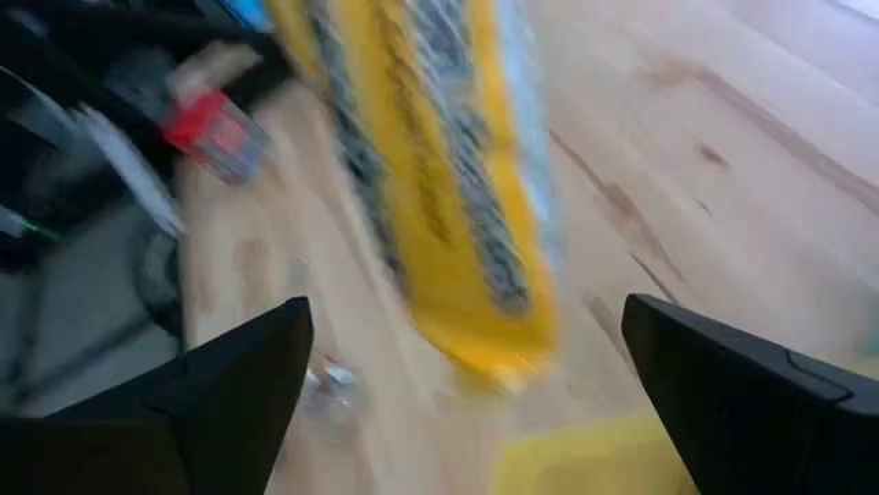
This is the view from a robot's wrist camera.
- The gripper must shift which way to line up with the yellow ramen noodle packet, left or right?
- I'm going with left.
- Gripper vs the yellow ramen noodle packet in the camera picture: move up or move down to point straight at it?
- Head up to aim at the yellow ramen noodle packet.
